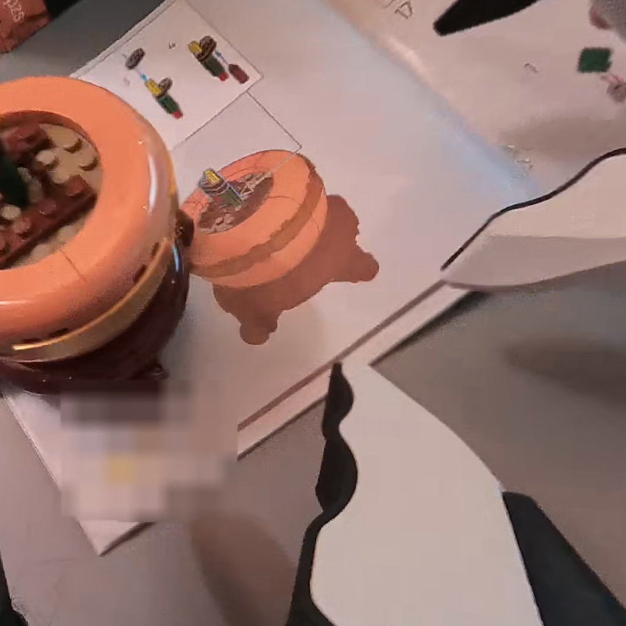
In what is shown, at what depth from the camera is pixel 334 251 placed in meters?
0.229

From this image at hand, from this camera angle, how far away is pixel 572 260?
0.159m

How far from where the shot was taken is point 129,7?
0.905 ft

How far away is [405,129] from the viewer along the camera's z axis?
0.827ft

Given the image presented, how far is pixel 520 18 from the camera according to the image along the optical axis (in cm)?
27.7

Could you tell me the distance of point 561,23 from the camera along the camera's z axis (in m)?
0.277

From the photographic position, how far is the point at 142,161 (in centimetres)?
15.4
